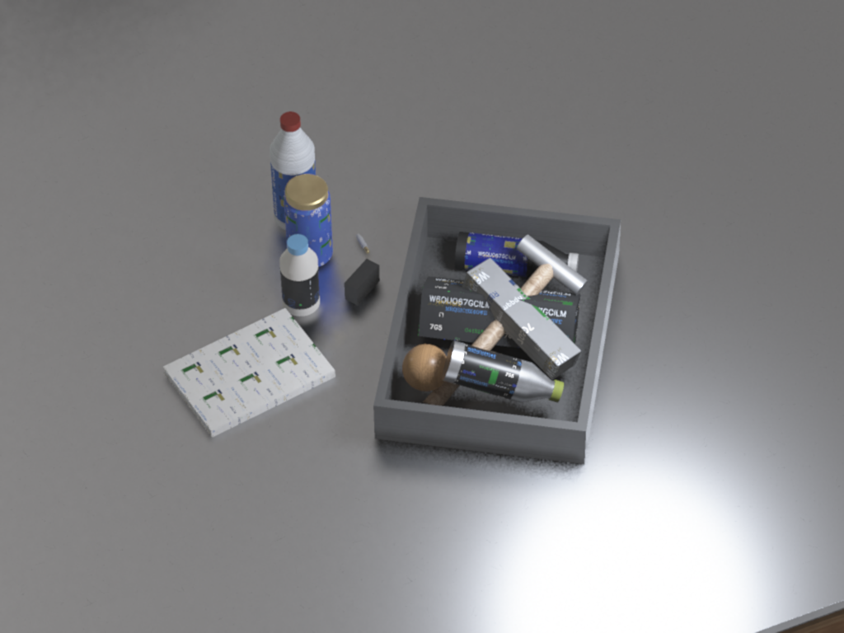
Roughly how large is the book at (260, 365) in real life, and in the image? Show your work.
Physical span ≈ 20.7 cm
Edges: (186, 402), (311, 341)
Apparent span = √((311 - 186)² + (402 - 341)²) = 139 px
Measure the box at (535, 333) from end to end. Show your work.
Physical span ≈ 20.1 cm
Edges: (473, 269), (569, 368)
Apparent span = √((569 - 473)² + (368 - 269)²) = 138 px
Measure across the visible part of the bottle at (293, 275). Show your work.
Physical span ≈ 5.4 cm
Edges: (280, 276), (317, 274)
Apparent span = √((317 - 280)² + (276 - 274)²) = 37 px
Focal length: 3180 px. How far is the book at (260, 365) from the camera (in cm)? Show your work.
Distance from the camera = focal length · physical span / apparent span = 3180 · 20.7 / 139 = 473.6 cm
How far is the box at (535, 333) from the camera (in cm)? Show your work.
Distance from the camera = focal length · physical span / apparent span = 3180 · 20.1 / 138 = 463.2 cm
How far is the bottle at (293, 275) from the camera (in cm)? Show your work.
Distance from the camera = focal length · physical span / apparent span = 3180 · 5.4 / 37 = 464.1 cm
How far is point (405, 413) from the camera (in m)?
4.455
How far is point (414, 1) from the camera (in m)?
5.082
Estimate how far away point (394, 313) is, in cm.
456.2
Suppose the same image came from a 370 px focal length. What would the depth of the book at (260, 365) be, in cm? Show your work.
Distance from the camera = focal length · physical span / apparent span = 370 · 20.7 / 139 = 55.1 cm
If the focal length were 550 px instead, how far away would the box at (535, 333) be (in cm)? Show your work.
Distance from the camera = focal length · physical span / apparent span = 550 · 20.1 / 138 = 80.1 cm
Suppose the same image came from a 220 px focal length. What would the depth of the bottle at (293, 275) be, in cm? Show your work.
Distance from the camera = focal length · physical span / apparent span = 220 · 5.4 / 37 = 32.1 cm
